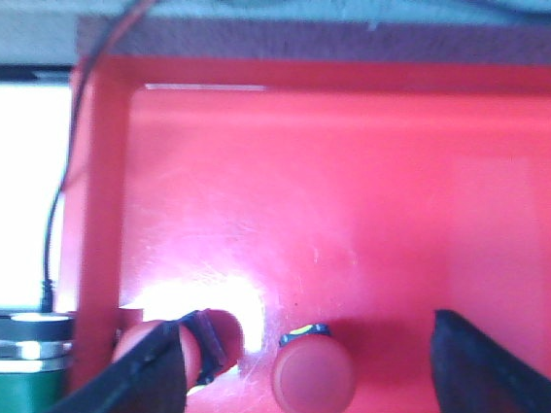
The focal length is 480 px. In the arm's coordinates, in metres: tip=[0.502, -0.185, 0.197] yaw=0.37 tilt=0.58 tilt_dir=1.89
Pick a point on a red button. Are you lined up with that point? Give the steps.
Red button: at (314, 378)
Going straight down, the gripper lands at: (306, 341)
Gap right in the picture ~ 0.002 m
Gap up in the picture ~ -0.016 m
Picture right, in the arm's axes = (cos(yaw), sin(yaw)) = (cos(0.37), sin(0.37)) = (0.932, 0.362)
Picture up, in the arm's axes = (-sin(yaw), cos(yaw)) = (-0.362, 0.932)
Move = gap right * picture right + gap up * picture up = 0.002 * (0.932, 0.362) + (-0.016) * (-0.362, 0.932) = (0.008, -0.014) m
Goal = tip + move = (0.502, -0.185) + (0.008, -0.014) = (0.510, -0.199) m
Length of the move = sqrt(0.008**2 + (-0.014)**2) = 0.016 m
Lined up (within 0.02 m)? 0.016 < 0.02, so yes
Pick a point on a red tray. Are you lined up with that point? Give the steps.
Red tray: at (384, 194)
Going straight down, the gripper lands at: (306, 341)
Gap right in the picture ~ 0.052 m
Gap up in the picture ~ 0.086 m
Picture right, in the arm's axes = (cos(yaw), sin(yaw)) = (cos(0.37), sin(0.37)) = (0.932, 0.362)
Picture up, in the arm's axes = (-sin(yaw), cos(yaw)) = (-0.362, 0.932)
Move = gap right * picture right + gap up * picture up = 0.052 * (0.932, 0.362) + 0.086 * (-0.362, 0.932) = (0.017, 0.099) m
Goal = tip + move = (0.502, -0.185) + (0.017, 0.099) = (0.519, -0.086) m
Length of the move = sqrt(0.017**2 + 0.099**2) = 0.100 m
Lined up (within 0.02 m)? 0.100 >= 0.02, so no
